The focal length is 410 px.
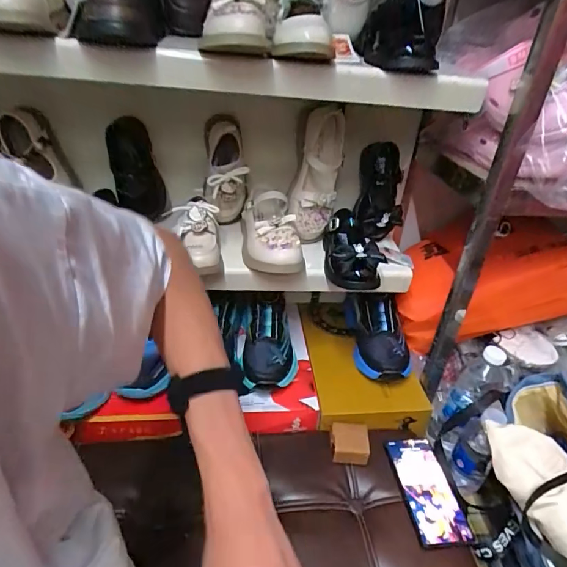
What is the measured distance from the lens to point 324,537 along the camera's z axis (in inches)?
22.50

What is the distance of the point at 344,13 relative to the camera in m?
0.559

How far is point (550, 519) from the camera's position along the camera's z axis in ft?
1.667

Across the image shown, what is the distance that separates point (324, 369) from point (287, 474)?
252mm

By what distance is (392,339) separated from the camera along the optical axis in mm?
759

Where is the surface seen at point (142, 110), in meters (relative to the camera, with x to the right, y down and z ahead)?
(-0.209, -0.256, 0.611)

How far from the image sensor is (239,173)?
0.696 m

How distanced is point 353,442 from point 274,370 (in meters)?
0.170

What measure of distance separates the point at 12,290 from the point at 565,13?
57.7 cm

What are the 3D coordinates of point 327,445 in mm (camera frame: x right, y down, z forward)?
(72, 265, 674)

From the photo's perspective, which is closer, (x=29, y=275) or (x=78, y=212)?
(x=29, y=275)

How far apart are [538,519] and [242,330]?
1.860 feet

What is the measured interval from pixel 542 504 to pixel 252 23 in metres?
0.695

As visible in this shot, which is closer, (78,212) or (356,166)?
(78,212)

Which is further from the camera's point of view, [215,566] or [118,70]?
[118,70]

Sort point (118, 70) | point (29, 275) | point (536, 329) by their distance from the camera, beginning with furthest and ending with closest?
point (536, 329)
point (118, 70)
point (29, 275)

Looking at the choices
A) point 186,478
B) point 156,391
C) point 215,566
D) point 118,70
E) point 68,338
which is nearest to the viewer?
point 68,338

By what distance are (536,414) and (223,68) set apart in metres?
0.740

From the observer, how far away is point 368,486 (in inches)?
24.67

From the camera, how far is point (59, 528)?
1.178ft

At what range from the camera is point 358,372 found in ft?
2.537

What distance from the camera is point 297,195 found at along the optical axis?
0.688m

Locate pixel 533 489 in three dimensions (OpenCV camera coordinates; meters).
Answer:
(0.308, 0.254, 0.510)
